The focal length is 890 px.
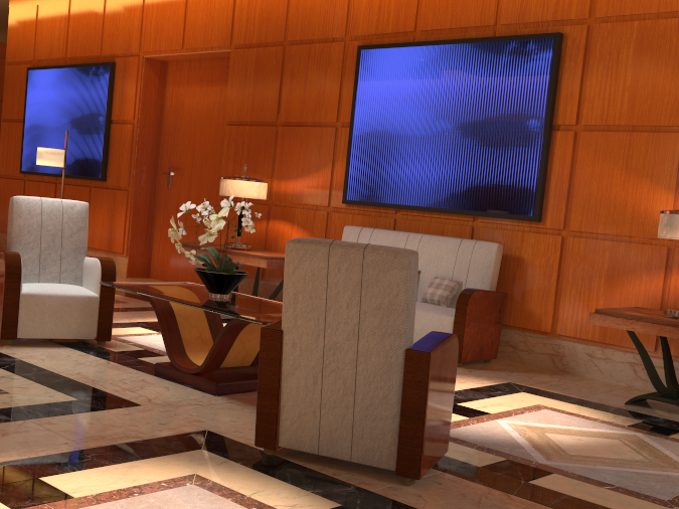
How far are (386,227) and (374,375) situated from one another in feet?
14.8

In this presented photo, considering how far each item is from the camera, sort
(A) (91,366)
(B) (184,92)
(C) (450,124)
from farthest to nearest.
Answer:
1. (B) (184,92)
2. (C) (450,124)
3. (A) (91,366)

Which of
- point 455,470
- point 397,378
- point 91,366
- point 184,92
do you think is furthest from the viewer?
point 184,92

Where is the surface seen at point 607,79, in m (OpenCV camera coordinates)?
(1.97, -1.29, 6.76)

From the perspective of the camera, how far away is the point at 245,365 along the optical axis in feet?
17.1

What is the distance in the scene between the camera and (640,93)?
660 centimetres

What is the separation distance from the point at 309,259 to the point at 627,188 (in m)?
3.78

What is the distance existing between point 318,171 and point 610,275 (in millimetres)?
3038

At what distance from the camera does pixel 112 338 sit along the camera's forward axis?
20.8 ft

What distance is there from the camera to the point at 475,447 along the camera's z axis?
439 centimetres

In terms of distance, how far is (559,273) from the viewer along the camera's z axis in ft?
22.9

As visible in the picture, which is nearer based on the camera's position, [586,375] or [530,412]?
[530,412]

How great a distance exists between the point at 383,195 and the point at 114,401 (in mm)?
4057

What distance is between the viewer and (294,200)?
8.78 meters

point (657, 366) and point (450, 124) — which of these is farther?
point (450, 124)

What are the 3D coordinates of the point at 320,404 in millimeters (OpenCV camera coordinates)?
(-80, 627, 3709)

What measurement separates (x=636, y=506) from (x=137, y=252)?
795 centimetres

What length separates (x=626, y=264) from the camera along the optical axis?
6.63 metres

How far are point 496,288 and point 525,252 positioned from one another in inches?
15.0

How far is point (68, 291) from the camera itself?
19.2ft

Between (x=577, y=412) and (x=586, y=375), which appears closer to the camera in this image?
(x=577, y=412)

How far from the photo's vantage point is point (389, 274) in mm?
3515

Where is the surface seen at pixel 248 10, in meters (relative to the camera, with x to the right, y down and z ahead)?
(-0.94, -2.53, 9.26)
